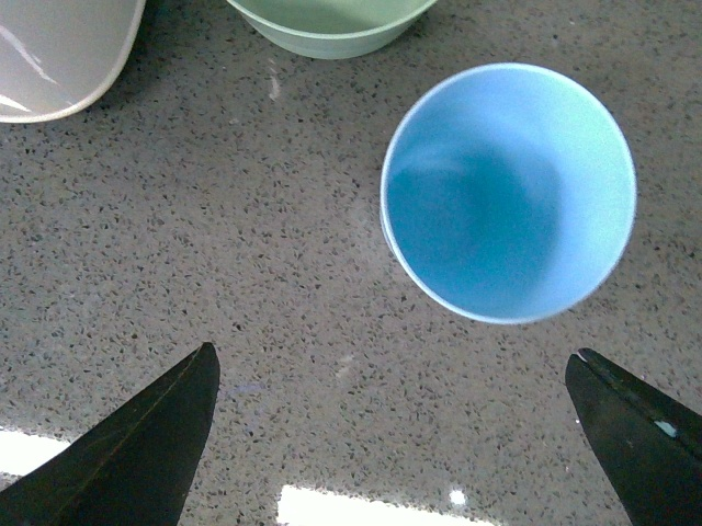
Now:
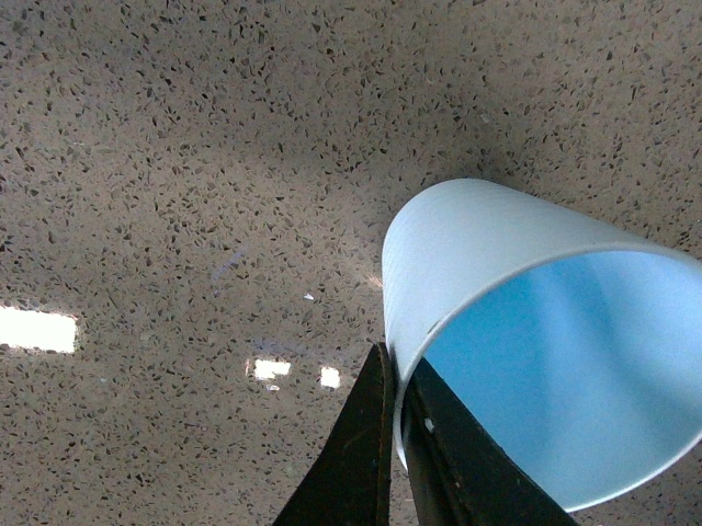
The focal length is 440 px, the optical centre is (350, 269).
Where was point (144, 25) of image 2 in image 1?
[355, 416]
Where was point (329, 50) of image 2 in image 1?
[477, 428]
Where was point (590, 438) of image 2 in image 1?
out of view
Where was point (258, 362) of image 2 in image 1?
out of view
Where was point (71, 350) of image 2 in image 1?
out of view
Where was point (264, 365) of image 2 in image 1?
out of view
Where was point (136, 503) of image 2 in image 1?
out of view
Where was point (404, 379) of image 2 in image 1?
on the gripper
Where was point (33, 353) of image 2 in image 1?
out of view
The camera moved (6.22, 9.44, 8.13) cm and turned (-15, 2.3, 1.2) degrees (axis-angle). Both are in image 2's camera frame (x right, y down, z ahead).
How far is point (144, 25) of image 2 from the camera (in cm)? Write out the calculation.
Match in image 1: (355, 416)
Lens distortion: small
Without the rotation = (355, 416) rotated by (15, -2.3, -1.2) degrees = (339, 296)
Shift in y = 296 - 25 = 271 px
Pixels from centre = 296 - 269 = 27 px
Depth = (focal length × move down - pixels from centre × move ahead) / shift = (440 × 9.44 - 27 × 8.13) / 271 = (4153.6 - 219.51) / 271 = 3934.09 / 271 = 14.5 cm
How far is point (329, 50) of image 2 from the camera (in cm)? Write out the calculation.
Match in image 1: (477, 428)
Lens distortion: small
Without the rotation = (477, 428) rotated by (15, -2.3, -1.2) degrees = (453, 303)
Shift in y = 303 - 50 = 253 px
Pixels from centre = 303 - 269 = 34 px
Depth = (focal length × move down - pixels from centre × move ahead) / shift = (440 × 9.44 - 34 × 8.13) / 253 = (4153.6 - 276.42) / 253 = 3877.18 / 253 = 15.3 cm
